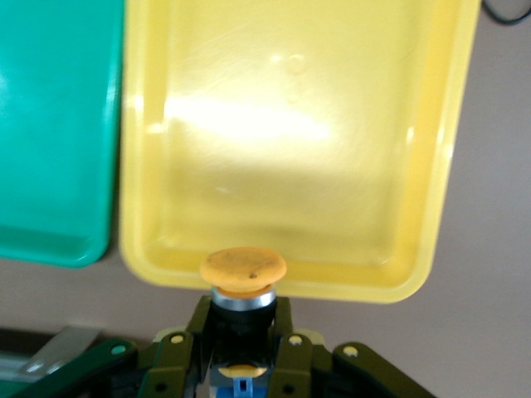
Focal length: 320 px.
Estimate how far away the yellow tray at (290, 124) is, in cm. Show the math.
Real size ~ 26.5 cm
Edges: (123, 141), (451, 151)
Size in the image = sqrt((451 - 123)**2 + (151 - 141)**2) = 328 px
Distance = focal length * real size / size in the image = 320 * 26.5 / 328 = 25.9 cm
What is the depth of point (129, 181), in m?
0.260
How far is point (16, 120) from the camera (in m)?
0.275
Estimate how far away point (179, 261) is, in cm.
28.6
